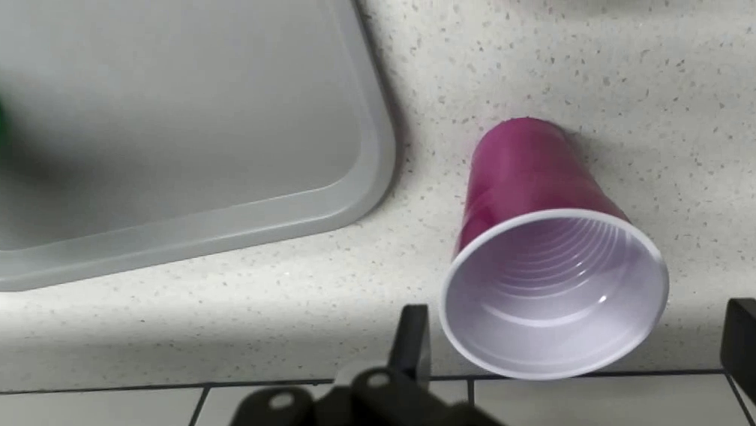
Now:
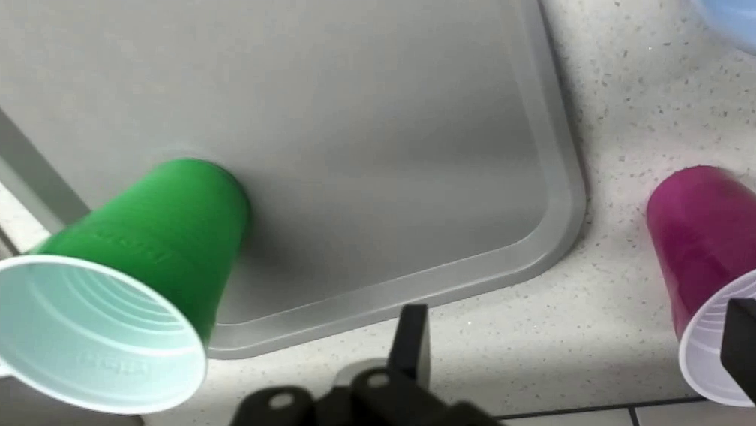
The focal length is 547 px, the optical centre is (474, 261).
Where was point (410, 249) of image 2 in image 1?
[206, 181]
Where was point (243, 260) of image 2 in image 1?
[4, 175]
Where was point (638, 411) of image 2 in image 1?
[475, 385]
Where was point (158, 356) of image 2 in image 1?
out of view
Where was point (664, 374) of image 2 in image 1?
hidden
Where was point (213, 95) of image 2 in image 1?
out of view
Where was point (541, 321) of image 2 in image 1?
[368, 279]
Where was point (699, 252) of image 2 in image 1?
[481, 204]
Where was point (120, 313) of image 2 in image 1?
out of view
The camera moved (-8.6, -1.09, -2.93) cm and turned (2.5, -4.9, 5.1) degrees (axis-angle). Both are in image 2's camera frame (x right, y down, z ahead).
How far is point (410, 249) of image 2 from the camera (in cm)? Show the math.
Match in image 1: (206, 181)
Lens distortion: small
Without the rotation = (206, 181) rotated by (-2.5, 4.9, -5.1) degrees = (258, 229)
Shift in x = 258 − 410 = -152 px
Pixels from centre = 258 − 474 = -216 px
Depth = (focal length × move right − pixels from centre × move ahead) / shift = (547 × (-8.6) − (-216) × (-2.93)) / (-152) = (-4704.2 − 632.88) / (-152) = -5337.08 / (-152) = 35.1 cm
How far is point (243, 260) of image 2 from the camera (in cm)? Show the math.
Match in image 1: (4, 175)
Lens distortion: small
Without the rotation = (4, 175) rotated by (-2.5, 4.9, -5.1) degrees = (77, 241)
Shift in x = 77 − 243 = -166 px
Pixels from centre = 77 − 474 = -397 px
Depth = (focal length × move right − pixels from centre × move ahead) / shift = (547 × (-8.6) − (-397) × (-2.93)) / (-166) = (-4704.2 − 1163.21) / (-166) = -5867.41 / (-166) = 35.3 cm
